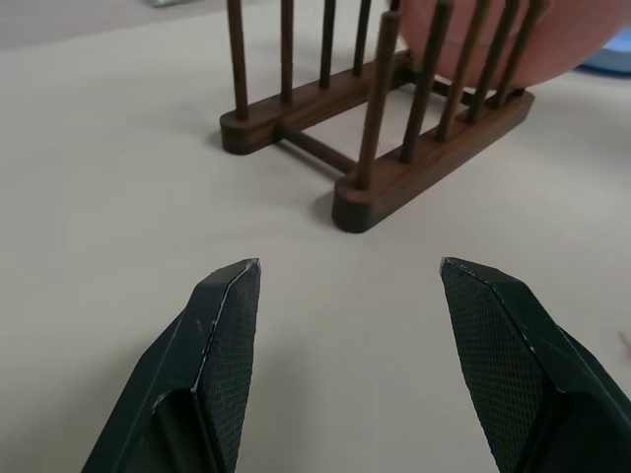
How far away from the viewer does pixel x=555, y=351 sit? 0.063 m
What's the depth to pixel x=513, y=443? 0.068 m
distance from pixel x=284, y=103 to pixel x=463, y=133? 0.115 m
What distance is there between pixel x=238, y=299 and pixel x=555, y=351? 0.059 m
What depth would a depth sensor at the camera report for pixel x=463, y=133? 0.237 m
Give the depth of pixel x=512, y=112 relative to the camera. 0.265 m
Pixel x=284, y=103 vs pixel x=238, y=299: how much deeper into the scene is the first? 0.171 m
Tell me the distance from the viewpoint to pixel x=473, y=52. 0.191 m
